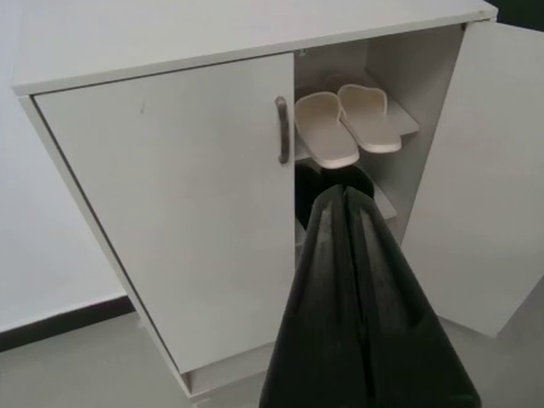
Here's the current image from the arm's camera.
The Euclidean distance from the surface at 45,193 to the surface at 215,359 measures 0.42 m.
The segment joining the surface at 496,289 and the surface at 233,27 has a length of 0.64 m.
The surface at 83,20 and the surface at 380,174 sit about 0.56 m from each other.
From the viewpoint of this photo, the surface at 519,380 is 0.90 m away.
In the comparison between the surface at 45,193 and the surface at 233,27, the closer to the camera is the surface at 233,27.
The surface at 215,359 has a depth from the camera of 0.80 m.
